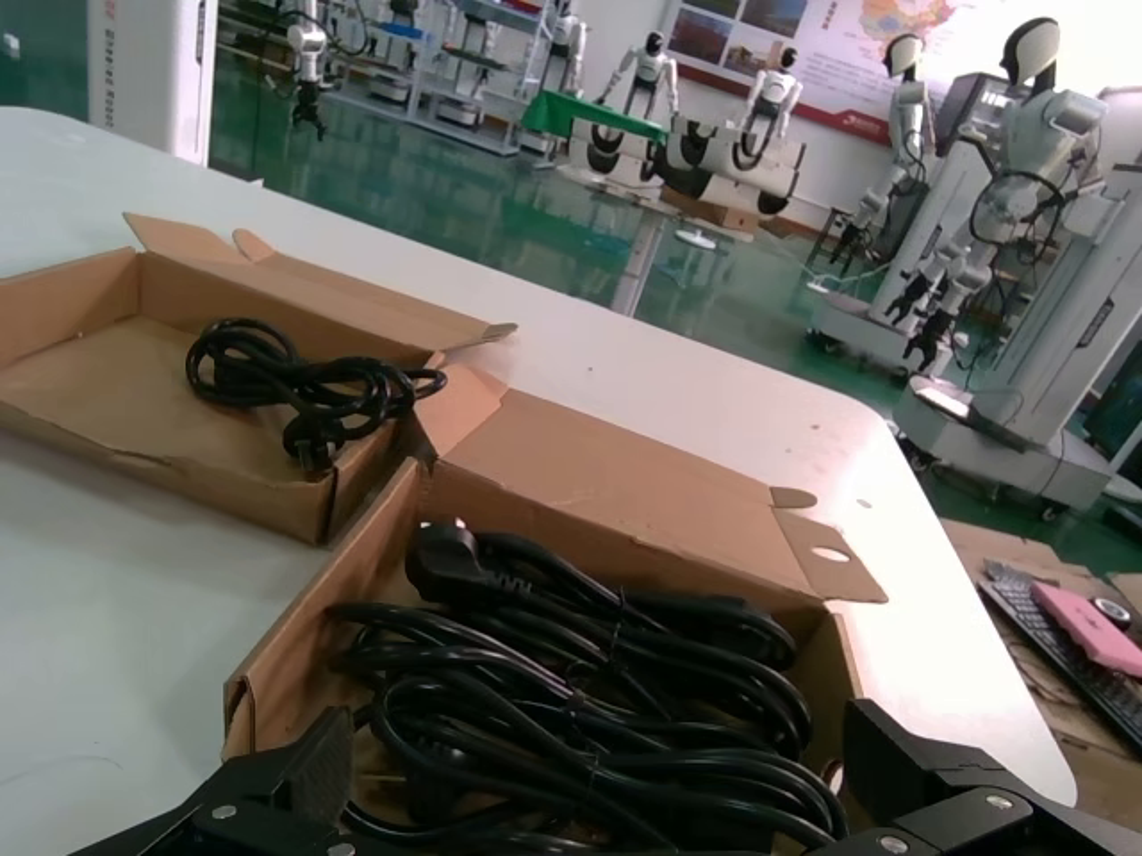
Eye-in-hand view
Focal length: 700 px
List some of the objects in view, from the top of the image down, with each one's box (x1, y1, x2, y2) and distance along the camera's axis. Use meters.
- humanoid robot: [541, 0, 587, 98], 4.161 m
- metal shelf rack: [219, 0, 559, 157], 4.355 m
- humanoid robot: [439, 5, 501, 128], 4.226 m
- humanoid robot: [889, 18, 1106, 373], 1.797 m
- humanoid robot: [596, 32, 680, 119], 4.052 m
- humanoid robot: [832, 34, 935, 262], 2.564 m
- humanoid robot: [739, 48, 803, 152], 4.019 m
- green cloth: [523, 91, 667, 144], 3.903 m
- brown cardboard box: [660, 187, 762, 234], 1.644 m
- brown cardboard box: [0, 216, 514, 542], 0.460 m
- black power cable: [186, 317, 446, 473], 0.447 m
- brown cardboard box: [225, 367, 883, 770], 0.425 m
- brown cardboard box: [944, 521, 1142, 831], 0.927 m
- black power cable: [330, 526, 848, 856], 0.280 m
- black keyboard: [980, 560, 1142, 758], 1.028 m

